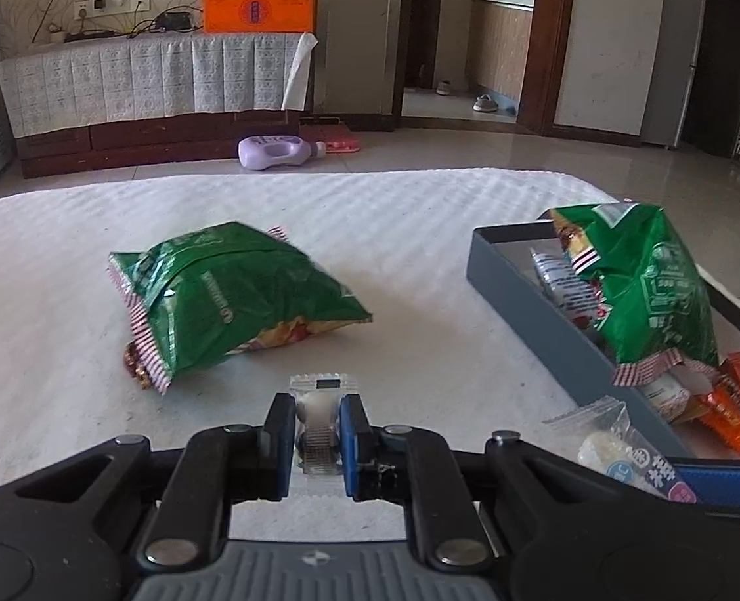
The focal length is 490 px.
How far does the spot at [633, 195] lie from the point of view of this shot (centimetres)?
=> about 207.6 centimetres
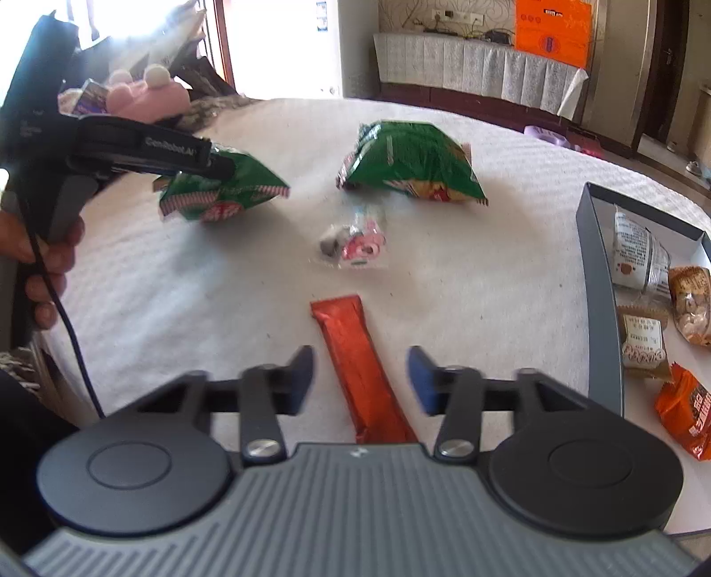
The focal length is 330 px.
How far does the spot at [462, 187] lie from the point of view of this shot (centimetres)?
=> about 27.2 centimetres
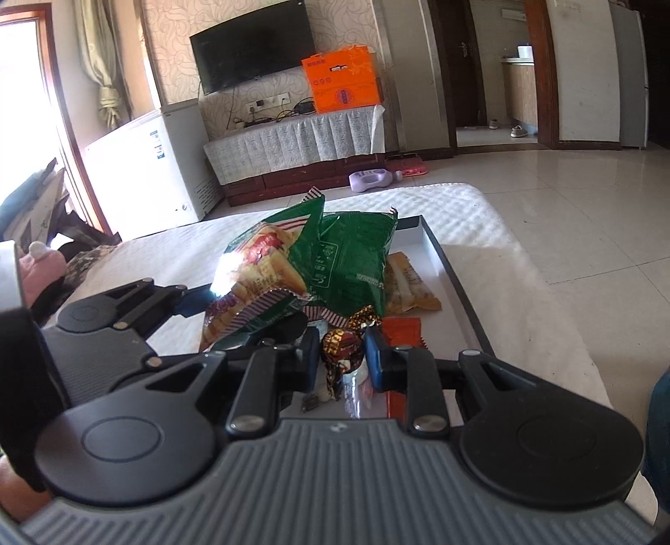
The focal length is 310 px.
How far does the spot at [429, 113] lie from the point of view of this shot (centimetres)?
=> about 204.8 centimetres
